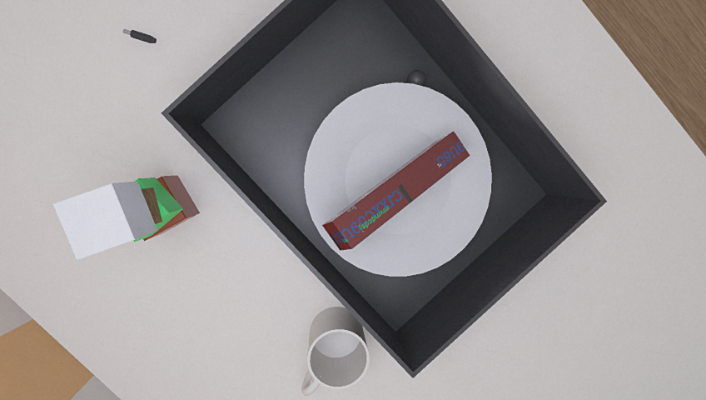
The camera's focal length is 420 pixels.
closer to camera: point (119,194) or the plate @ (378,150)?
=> Point (119,194)
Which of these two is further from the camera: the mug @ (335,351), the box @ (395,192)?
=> The mug
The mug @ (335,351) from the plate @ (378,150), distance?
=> 29 centimeters
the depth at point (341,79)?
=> 56 centimeters
